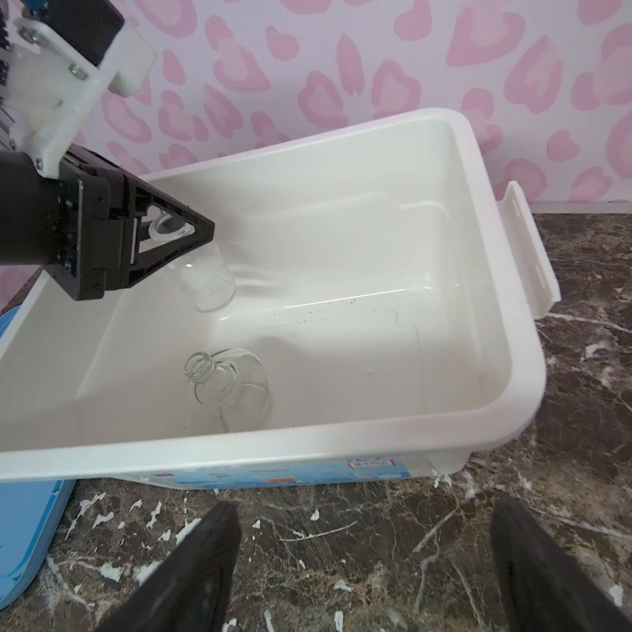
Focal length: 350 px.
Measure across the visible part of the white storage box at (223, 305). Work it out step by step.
True size ≈ 34.7 cm
Opposite edges: (13, 319), (556, 284)
Apparent size = sqrt((556 - 13)^2 + (319 - 284)^2) = 544 px
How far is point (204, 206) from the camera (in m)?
0.322
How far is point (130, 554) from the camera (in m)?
0.313
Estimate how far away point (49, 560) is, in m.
0.328
